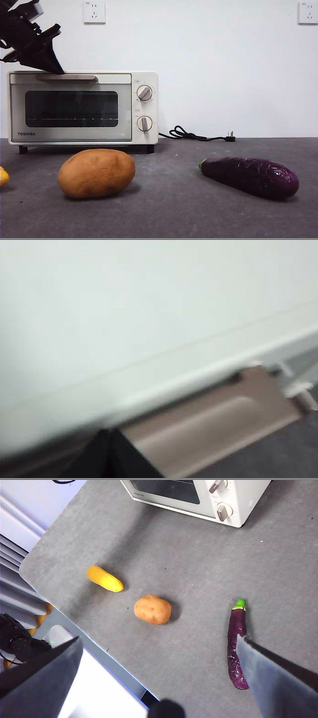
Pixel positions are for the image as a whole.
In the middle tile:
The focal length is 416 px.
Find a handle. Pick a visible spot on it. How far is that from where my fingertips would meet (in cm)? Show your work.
Where the fingertips would meet: pixel (112, 460), depth ≈ 12.3 cm
Handle: pixel (213, 424), depth ≈ 14.9 cm
Ahead = object depth − fingertip depth = 14.9 − 12.3 = 2.6 cm
Right of the fingertips ≈ 3.6 cm
Down from the fingertips ≈ -0.7 cm
Straight-line distance = √(ahead² + right² + down²) = √(2.6² + 3.6² + (-0.7)²) = 4.5 cm
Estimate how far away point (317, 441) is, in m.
0.392
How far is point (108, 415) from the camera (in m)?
0.128
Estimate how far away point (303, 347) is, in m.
0.189
